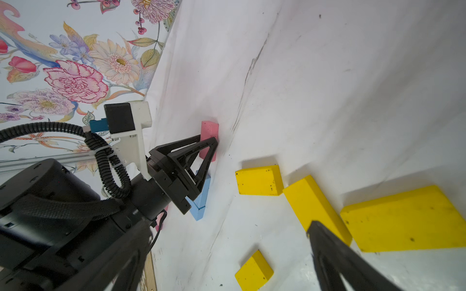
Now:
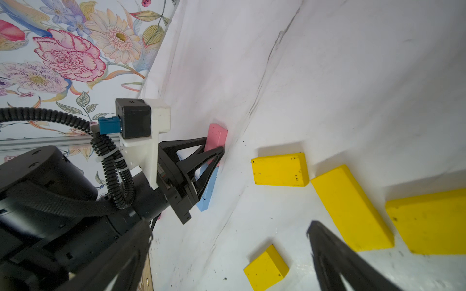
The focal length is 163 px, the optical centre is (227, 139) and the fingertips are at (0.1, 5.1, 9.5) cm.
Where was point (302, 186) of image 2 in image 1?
[276, 195]
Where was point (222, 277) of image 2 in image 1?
[218, 283]
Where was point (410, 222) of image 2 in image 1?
[358, 224]
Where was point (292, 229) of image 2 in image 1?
[273, 235]
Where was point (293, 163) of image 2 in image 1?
[268, 175]
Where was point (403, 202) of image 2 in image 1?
[354, 207]
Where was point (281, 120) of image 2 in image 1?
[258, 136]
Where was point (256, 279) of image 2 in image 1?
[245, 284]
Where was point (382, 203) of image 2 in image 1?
[341, 208]
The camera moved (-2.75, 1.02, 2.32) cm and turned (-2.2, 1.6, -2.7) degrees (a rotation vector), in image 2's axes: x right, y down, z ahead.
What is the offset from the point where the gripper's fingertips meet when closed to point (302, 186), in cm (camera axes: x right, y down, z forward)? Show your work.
In image 1: (276, 195)
Lens distortion: small
With the camera's turn undone = (276, 195) rotated by (2.2, -1.6, 2.7) degrees = (268, 190)
Parallax in x = 268 - 302 = -34 px
Pixels from centre = 268 - 227 = 41 px
Depth = (focal length * move right - pixels from centre * move ahead) / parallax = (163 * (-2.75) - 41 * 2.32) / (-34) = (-448.25 - 95.12) / (-34) = -543.37 / (-34) = 16.0 cm
Right of the camera ≈ 7.3 cm
Down from the camera ≈ 4.3 cm
From the fingertips = (right, down, depth) - fingertips = (7.3, 4.3, 16.0) - (0.1, 5.1, 9.5) = (7.2, -0.8, 6.5) cm
Would the fingertips close on that exact spot? no
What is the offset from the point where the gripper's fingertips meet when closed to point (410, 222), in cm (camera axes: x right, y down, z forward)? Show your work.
In image 1: (358, 224)
Lens distortion: small
With the camera's turn undone = (358, 224) rotated by (2.2, -1.6, 2.7) degrees = (344, 220)
Parallax in x = 344 - 410 = -66 px
Pixels from centre = 344 - 227 = 117 px
Depth = (focal length * move right - pixels from centre * move ahead) / parallax = (163 * (-2.75) - 117 * 2.32) / (-66) = (-448.25 - 271.44) / (-66) = -719.69 / (-66) = 10.9 cm
Right of the camera ≈ 12.2 cm
Down from the camera ≈ 5.2 cm
From the fingertips = (right, down, depth) - fingertips = (12.2, 5.2, 10.9) - (0.1, 5.1, 9.5) = (12.1, 0.1, 1.4) cm
Would the fingertips close on that exact spot? no
